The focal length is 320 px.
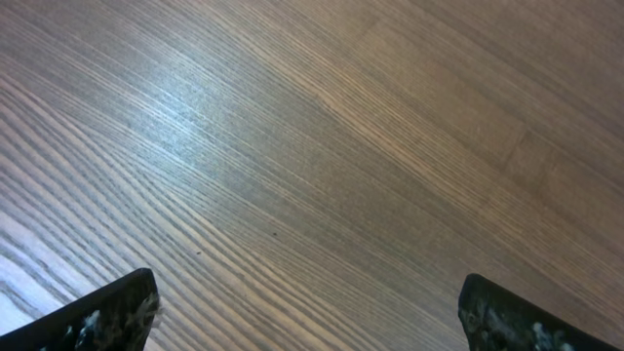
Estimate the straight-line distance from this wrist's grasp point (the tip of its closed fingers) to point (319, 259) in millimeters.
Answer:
141

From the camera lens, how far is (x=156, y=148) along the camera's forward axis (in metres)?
0.230

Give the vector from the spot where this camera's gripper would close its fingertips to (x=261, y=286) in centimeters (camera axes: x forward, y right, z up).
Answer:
(12.9, -3.5, -4.4)

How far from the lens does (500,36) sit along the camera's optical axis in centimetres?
29.5

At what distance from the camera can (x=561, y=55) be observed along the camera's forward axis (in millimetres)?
301

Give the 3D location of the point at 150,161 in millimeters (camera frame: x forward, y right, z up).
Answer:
(227, -117, 11)

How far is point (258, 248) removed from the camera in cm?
22.8

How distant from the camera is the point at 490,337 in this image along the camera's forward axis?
8.1cm

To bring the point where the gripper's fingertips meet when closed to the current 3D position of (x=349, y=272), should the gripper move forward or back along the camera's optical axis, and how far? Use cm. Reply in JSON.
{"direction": "forward", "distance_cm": 14.0}

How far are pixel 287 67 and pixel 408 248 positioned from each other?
0.172m

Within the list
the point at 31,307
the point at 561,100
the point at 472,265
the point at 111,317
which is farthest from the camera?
the point at 561,100

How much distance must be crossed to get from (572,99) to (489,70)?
0.087m

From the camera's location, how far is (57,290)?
205 mm

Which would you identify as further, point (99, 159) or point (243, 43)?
point (243, 43)

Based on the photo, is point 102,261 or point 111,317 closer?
point 111,317

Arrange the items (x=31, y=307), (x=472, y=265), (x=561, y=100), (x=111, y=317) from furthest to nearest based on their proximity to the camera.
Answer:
(x=561, y=100) → (x=472, y=265) → (x=31, y=307) → (x=111, y=317)

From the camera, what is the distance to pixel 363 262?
23.7cm

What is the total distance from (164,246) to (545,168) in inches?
12.56

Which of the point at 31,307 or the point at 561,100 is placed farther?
the point at 561,100

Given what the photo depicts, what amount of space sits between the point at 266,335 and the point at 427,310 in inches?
4.77

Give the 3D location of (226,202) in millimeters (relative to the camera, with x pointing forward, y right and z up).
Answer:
(230, -63, -19)

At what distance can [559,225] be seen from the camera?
268 millimetres

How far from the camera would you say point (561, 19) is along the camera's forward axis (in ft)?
1.015

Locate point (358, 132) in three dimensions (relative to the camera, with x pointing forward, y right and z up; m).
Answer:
(0.255, 0.037, 0.036)

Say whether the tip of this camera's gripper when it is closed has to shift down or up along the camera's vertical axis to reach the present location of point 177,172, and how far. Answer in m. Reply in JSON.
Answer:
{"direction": "up", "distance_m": 0.037}

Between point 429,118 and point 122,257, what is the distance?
10.12 inches

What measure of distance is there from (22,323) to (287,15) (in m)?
0.288
